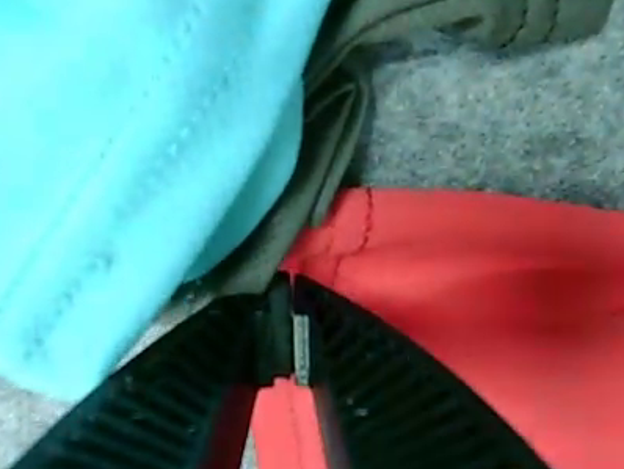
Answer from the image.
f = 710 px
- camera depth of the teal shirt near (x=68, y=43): 8 cm.
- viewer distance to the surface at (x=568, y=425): 13 cm.
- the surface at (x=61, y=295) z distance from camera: 9 cm.
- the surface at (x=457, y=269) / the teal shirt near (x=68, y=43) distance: 7 cm.
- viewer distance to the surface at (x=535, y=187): 12 cm.
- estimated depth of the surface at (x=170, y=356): 11 cm.
